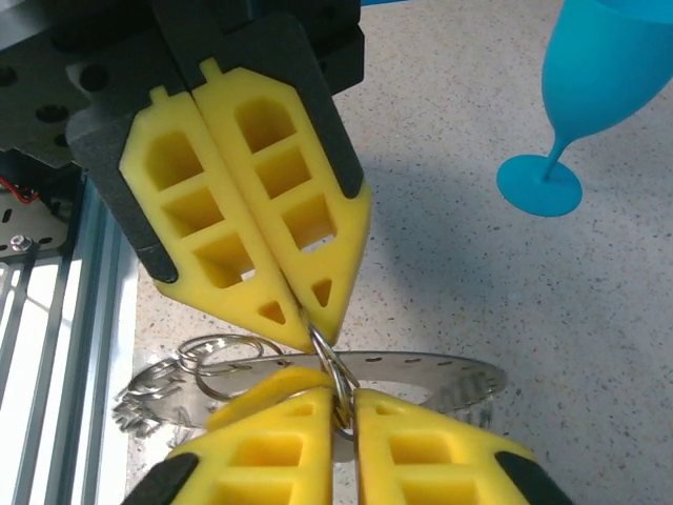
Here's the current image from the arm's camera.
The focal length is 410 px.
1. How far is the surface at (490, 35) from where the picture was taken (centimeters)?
51.2 centimeters
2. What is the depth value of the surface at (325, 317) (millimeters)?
94 millimeters
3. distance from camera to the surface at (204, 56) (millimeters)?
85 millimeters
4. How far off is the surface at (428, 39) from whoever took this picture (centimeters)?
50.8 centimeters
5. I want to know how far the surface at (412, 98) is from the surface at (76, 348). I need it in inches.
15.3 inches
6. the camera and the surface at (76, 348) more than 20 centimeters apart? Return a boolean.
true
